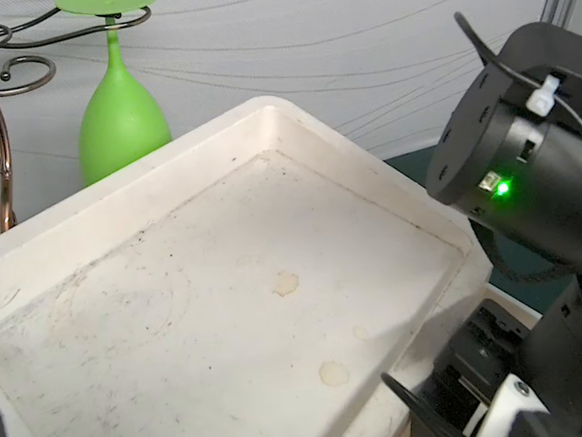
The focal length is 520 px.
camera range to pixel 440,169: 20 cm
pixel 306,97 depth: 71 cm
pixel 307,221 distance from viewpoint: 35 cm
